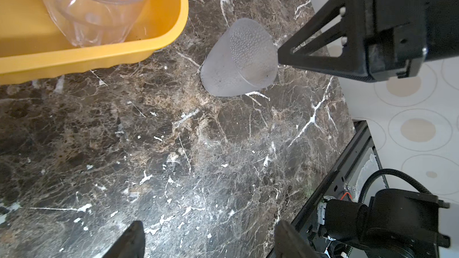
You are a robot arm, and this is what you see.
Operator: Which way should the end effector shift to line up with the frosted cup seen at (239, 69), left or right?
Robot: right
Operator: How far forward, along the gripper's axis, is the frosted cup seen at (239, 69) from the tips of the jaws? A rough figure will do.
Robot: 0.13 m
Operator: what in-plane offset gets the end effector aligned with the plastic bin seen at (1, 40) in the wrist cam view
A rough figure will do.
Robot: left: 0.17 m, then up: 0.07 m
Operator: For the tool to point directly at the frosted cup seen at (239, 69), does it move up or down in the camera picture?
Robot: up
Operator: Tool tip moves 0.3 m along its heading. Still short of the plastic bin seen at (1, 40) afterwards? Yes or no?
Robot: no
